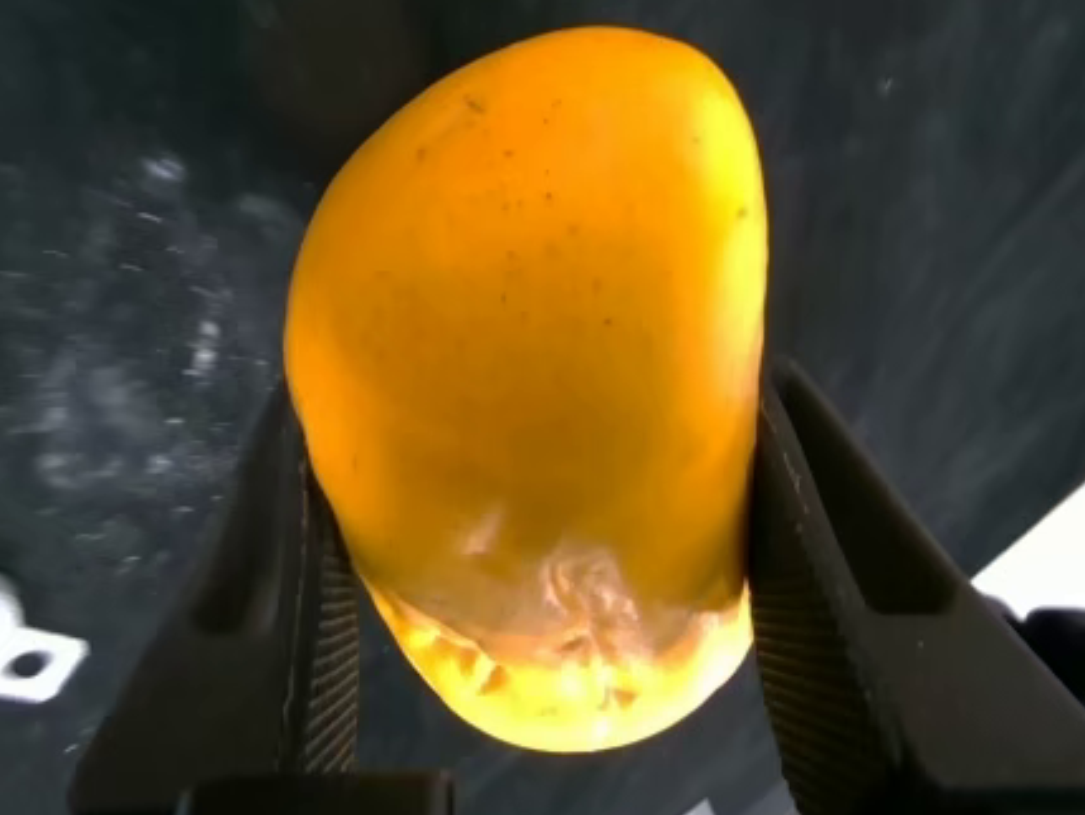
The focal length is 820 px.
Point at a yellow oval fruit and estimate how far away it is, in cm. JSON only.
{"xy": [522, 330], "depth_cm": 7.7}
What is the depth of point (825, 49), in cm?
21.6
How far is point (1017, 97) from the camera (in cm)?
27.9
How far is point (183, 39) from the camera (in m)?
0.132
